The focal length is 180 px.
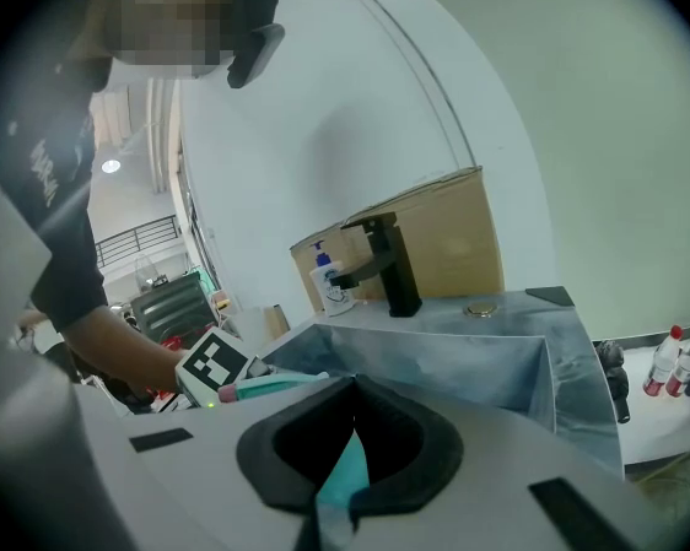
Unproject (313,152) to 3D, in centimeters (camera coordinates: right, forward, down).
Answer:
(-8.9, 45.6, -33.6)

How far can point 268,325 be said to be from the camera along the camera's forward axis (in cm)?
110.3

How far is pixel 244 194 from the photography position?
2.626 ft

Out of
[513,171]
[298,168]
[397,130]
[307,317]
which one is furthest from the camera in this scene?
[307,317]

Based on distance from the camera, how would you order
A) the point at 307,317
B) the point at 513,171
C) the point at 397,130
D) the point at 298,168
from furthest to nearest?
the point at 307,317
the point at 298,168
the point at 397,130
the point at 513,171

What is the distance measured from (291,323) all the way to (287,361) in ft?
1.974

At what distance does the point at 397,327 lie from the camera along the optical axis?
0.903ft

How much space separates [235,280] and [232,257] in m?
0.257

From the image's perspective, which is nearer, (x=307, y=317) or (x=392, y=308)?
(x=392, y=308)

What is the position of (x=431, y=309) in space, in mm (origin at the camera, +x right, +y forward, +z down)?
(144, 285, 57)

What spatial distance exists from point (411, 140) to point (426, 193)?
113 mm

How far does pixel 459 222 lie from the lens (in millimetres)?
269

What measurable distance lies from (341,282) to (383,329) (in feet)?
0.415

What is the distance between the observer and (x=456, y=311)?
0.823ft

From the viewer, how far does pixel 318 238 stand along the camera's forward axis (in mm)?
541

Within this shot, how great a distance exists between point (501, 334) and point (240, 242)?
3.995ft

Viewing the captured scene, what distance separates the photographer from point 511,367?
156mm

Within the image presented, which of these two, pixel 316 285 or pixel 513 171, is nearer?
pixel 513 171

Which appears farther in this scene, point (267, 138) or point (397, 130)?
point (267, 138)

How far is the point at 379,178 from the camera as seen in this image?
1.202 ft

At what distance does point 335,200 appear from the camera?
1.525 ft

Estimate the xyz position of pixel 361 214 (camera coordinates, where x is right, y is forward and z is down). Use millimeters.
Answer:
(37, 414, -142)

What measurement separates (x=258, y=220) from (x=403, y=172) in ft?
2.233
